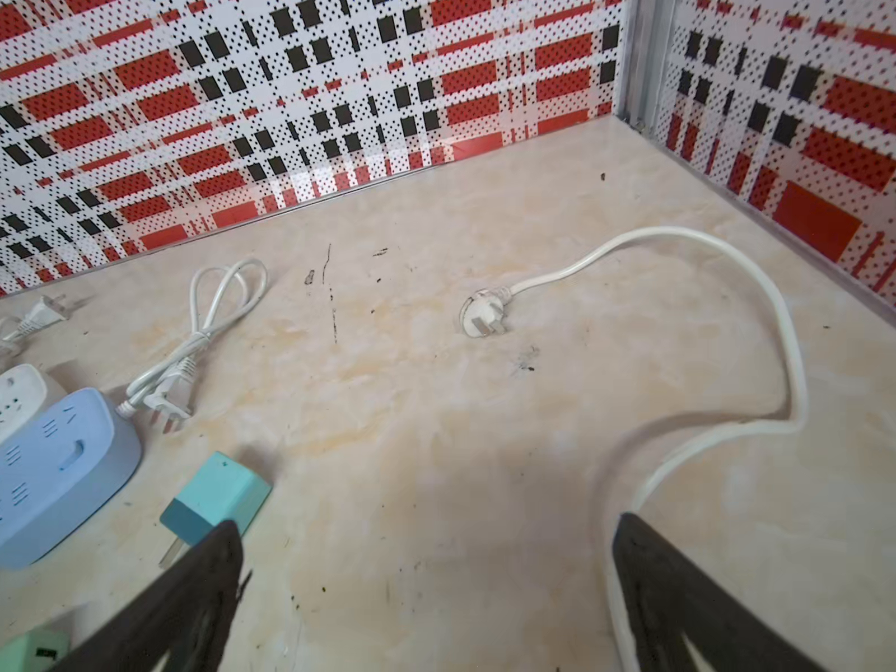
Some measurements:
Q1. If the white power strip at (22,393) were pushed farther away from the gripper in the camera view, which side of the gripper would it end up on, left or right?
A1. left

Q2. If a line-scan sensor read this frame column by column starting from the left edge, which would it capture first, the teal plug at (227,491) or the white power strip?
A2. the white power strip

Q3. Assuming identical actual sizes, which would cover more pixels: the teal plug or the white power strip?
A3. the teal plug

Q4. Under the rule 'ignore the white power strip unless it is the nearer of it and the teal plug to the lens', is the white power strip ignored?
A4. yes

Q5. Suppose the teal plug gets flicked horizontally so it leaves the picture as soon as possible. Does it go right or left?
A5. left

